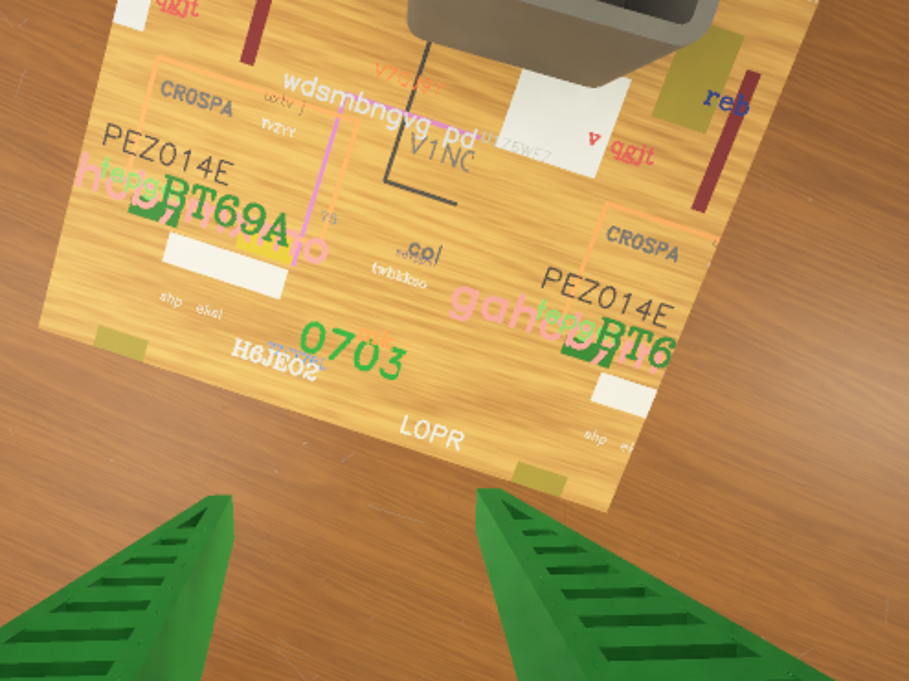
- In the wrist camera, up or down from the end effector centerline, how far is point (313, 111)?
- Offset is 3.7 inches up.
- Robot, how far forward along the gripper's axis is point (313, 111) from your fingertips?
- About 6.8 inches along the axis.
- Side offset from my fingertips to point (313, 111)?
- Roughly 0.6 inches to the left for point (313, 111).
